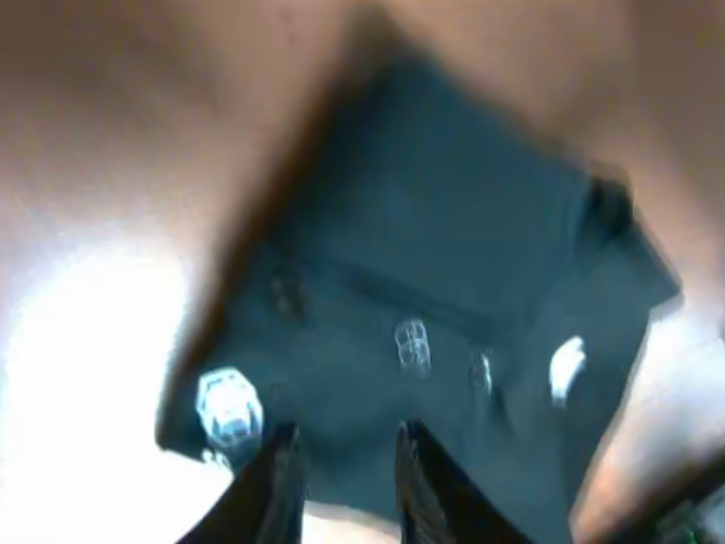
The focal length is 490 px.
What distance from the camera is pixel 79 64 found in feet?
0.489

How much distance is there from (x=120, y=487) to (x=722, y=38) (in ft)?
1.373

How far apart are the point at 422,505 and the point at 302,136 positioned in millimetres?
149

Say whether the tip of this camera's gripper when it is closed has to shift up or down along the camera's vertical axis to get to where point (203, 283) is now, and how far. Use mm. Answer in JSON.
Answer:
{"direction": "up", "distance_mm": 30}

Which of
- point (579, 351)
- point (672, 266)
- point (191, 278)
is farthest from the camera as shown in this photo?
point (672, 266)

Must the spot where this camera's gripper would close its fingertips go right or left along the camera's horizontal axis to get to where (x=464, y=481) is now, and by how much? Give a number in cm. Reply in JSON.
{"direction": "right", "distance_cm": 1.8}

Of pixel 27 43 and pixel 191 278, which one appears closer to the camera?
pixel 27 43

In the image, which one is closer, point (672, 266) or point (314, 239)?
point (314, 239)

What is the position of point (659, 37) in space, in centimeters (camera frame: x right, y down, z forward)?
(17.1, -13.5, 28.4)

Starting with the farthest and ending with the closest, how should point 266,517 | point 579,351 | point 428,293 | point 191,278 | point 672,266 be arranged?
1. point 672,266
2. point 579,351
3. point 428,293
4. point 191,278
5. point 266,517

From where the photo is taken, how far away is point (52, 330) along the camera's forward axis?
0.161m

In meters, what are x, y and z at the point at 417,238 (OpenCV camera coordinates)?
(0.022, -0.014, 0.201)

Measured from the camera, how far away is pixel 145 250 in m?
0.171

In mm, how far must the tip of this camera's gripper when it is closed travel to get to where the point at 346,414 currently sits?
111

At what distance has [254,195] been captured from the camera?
0.186m

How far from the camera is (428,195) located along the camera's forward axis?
199 millimetres

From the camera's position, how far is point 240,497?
6.4 centimetres

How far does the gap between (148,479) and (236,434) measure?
1.68 inches

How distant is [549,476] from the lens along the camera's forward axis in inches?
11.59

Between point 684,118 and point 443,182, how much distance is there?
215 millimetres

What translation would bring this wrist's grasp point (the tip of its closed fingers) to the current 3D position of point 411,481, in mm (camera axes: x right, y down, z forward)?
(11, 1, -13)

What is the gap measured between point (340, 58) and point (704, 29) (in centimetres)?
25.5

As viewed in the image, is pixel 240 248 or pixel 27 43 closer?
pixel 27 43

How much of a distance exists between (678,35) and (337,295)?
0.267 meters

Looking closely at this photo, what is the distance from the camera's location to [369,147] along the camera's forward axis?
18.9 cm

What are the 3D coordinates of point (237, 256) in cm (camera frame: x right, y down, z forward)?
(-4.8, -0.6, 18.8)

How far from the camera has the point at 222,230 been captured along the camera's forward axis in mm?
183
